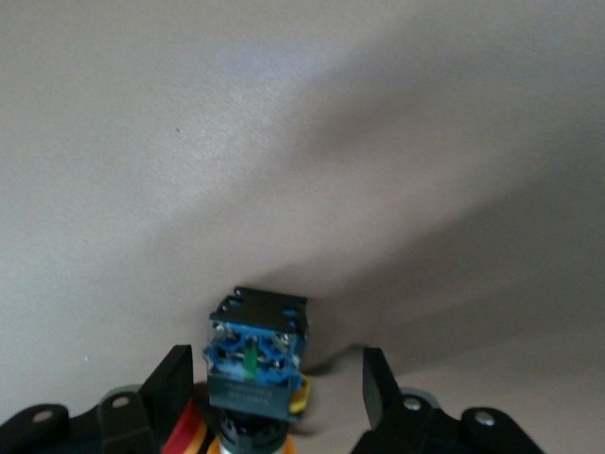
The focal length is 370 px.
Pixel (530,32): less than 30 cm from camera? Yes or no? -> Yes.
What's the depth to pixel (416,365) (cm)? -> It's 16.1 cm away.
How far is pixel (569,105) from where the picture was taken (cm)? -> Around 12.4 cm.
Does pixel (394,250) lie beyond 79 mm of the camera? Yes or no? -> Yes.
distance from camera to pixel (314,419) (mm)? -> Estimated at 178 mm.
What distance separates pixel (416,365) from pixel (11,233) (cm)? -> The distance is about 20.2 cm.
